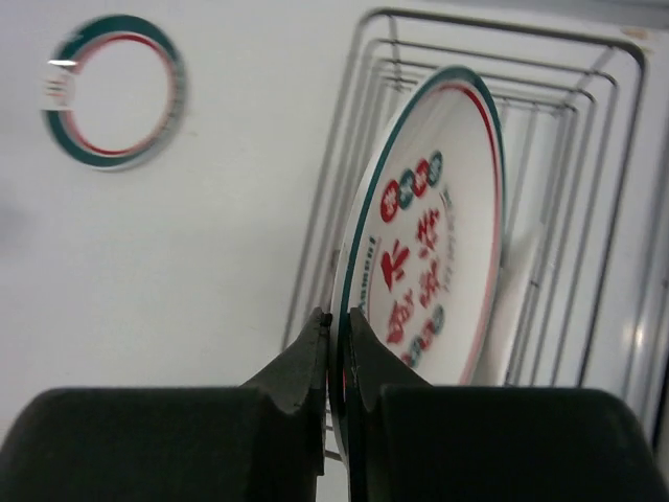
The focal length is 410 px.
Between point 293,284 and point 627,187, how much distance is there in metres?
0.379

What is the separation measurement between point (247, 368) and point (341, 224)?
199 mm

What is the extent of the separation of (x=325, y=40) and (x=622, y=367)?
49.0cm

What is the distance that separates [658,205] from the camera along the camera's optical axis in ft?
1.401

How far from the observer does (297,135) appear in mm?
483

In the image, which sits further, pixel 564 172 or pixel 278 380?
pixel 564 172

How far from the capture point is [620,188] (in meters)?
0.430

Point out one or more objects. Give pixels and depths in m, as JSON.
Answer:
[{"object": "rack", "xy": [585, 126], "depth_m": 0.439}]

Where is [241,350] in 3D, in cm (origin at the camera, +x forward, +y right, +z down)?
(48.0, -10.6, 11.6)

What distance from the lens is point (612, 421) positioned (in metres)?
0.033

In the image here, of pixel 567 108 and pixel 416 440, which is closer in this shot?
pixel 416 440

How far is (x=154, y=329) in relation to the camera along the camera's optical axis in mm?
497

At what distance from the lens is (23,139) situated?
1.758 feet

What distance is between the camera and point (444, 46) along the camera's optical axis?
0.466 meters

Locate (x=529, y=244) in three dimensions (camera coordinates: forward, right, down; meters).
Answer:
(0.431, 0.208, -0.007)

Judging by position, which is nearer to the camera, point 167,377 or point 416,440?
point 416,440

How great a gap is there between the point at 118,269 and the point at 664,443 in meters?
0.640

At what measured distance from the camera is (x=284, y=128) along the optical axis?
1.592 feet
